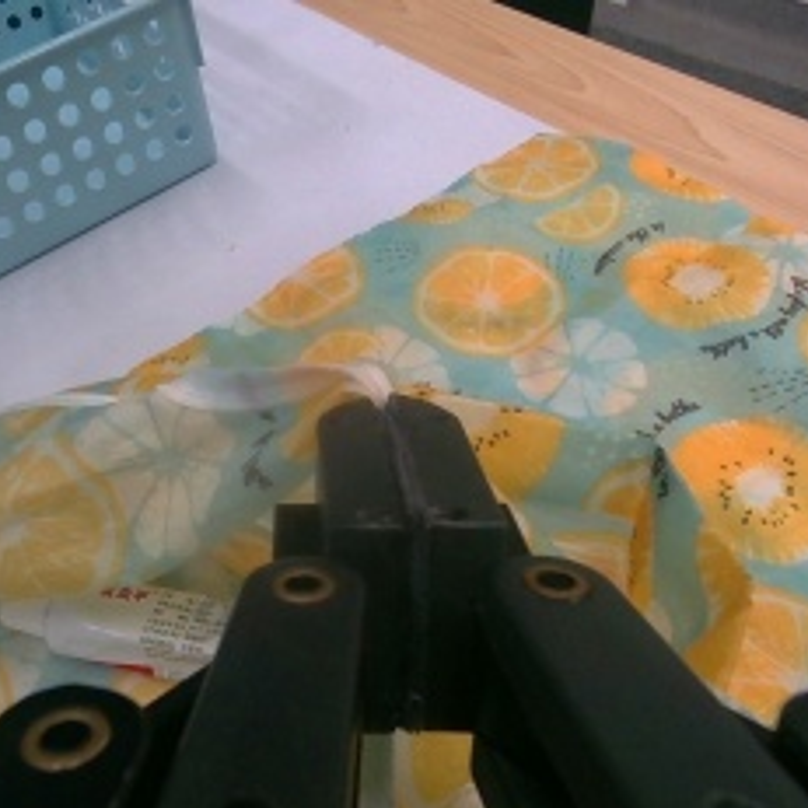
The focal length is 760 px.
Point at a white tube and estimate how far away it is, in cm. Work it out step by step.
Pixel: (117, 627)
Edges: (110, 661), (117, 587)
Span in the image = √((117 - 110)² + (661 - 587)²) = 74 px
Physical span ≈ 2.1 cm
Depth = focal length × physical span / span in the image = 760 × 2.1 / 74 = 21.6 cm
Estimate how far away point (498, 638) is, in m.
0.070
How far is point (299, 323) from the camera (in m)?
0.277
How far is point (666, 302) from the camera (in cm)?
25.3
